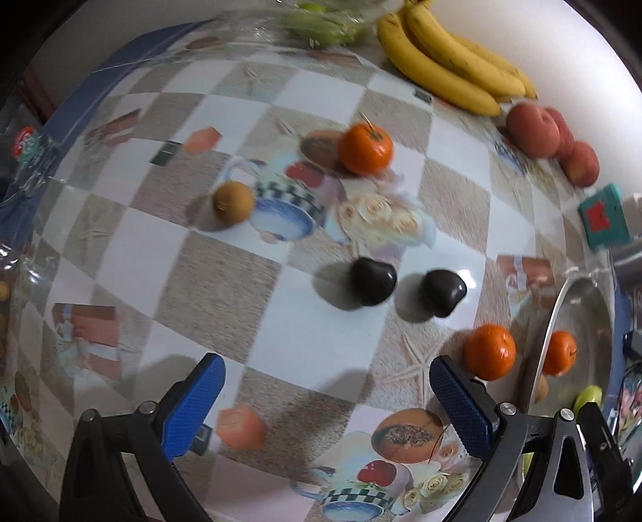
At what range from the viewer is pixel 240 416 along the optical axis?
12.2 cm

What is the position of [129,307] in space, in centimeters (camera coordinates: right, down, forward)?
(-13.0, 1.6, 12.5)

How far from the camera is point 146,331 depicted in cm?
12.4

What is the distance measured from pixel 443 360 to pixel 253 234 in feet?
0.41

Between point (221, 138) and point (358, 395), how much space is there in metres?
0.20

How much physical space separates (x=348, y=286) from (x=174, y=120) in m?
0.21

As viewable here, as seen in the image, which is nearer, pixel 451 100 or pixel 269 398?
pixel 269 398

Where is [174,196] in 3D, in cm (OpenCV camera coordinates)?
(-10.5, -6.0, 14.2)

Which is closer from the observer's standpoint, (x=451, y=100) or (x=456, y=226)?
(x=456, y=226)

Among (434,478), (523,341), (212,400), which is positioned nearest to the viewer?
(212,400)

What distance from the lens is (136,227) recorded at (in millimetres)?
135

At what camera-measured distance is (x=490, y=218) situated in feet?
0.54

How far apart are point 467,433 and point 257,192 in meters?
0.17

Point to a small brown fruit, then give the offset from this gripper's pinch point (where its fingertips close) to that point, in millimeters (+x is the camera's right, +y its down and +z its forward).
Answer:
[232, 200], offset (-51, -80, -6)

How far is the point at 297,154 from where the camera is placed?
0.510ft

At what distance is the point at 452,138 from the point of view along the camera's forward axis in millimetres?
174

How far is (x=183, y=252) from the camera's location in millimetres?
136

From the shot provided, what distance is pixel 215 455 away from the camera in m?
0.11
